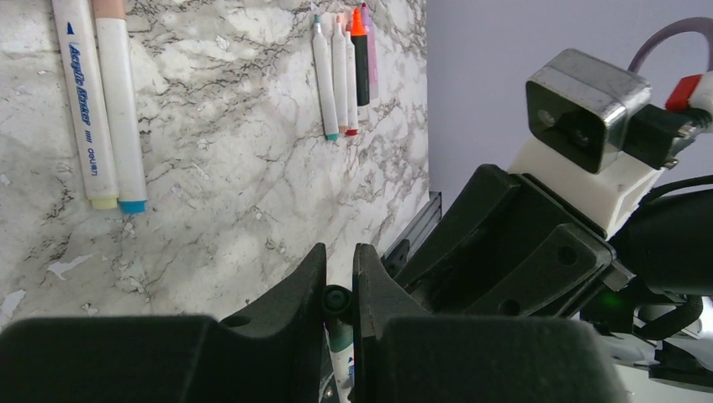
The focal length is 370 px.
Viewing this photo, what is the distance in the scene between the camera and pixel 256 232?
0.282m

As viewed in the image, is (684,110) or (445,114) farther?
(445,114)

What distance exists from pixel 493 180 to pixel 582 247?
0.165 feet

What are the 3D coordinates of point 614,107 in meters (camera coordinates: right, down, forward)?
(0.095, -0.037, 0.135)

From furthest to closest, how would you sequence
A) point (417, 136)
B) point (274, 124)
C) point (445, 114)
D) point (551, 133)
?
point (445, 114)
point (417, 136)
point (274, 124)
point (551, 133)

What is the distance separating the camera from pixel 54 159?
158 mm

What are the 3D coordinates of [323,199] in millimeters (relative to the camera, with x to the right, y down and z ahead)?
(-37, -7, 367)

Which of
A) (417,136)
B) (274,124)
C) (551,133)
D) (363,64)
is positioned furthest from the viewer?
(417,136)

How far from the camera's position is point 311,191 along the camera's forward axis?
0.347 meters

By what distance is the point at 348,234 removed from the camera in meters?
0.427

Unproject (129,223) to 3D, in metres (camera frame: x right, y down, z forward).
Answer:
(-0.121, 0.009, 0.191)

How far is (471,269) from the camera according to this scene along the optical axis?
19.7 cm

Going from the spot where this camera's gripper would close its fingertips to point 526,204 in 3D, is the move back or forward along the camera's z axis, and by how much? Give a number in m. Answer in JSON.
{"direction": "forward", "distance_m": 0.027}

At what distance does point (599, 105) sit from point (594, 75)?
1.5cm

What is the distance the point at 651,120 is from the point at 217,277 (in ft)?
0.820

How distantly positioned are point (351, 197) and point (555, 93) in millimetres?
293

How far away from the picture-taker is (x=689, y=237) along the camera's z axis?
0.182 metres

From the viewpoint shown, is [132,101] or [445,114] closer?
[132,101]

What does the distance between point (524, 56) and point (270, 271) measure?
22.36 inches

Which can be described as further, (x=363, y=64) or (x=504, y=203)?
(x=363, y=64)

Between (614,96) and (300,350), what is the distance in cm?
14.4

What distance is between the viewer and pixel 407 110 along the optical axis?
0.579 metres

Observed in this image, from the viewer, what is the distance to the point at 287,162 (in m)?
0.310

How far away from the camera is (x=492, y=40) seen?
630mm

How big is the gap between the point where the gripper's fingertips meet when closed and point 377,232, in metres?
0.360

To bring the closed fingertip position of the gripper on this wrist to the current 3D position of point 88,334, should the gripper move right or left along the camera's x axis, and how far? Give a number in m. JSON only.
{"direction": "left", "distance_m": 0.017}

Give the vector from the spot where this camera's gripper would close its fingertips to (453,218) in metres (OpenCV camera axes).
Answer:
(0.055, -0.012, 0.039)
